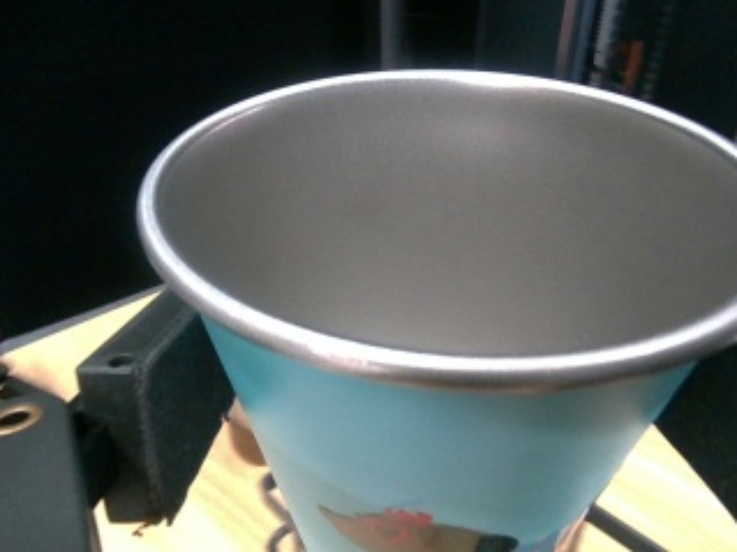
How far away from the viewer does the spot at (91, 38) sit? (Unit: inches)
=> 27.4 inches.
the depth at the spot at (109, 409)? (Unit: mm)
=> 67 millimeters.
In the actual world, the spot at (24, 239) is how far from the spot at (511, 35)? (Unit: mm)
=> 1285 millimeters.
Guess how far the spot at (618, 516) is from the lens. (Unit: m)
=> 0.299 meters.
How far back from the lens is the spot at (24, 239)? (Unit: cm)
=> 70.8 centimeters.
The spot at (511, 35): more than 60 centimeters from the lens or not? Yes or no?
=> Yes.
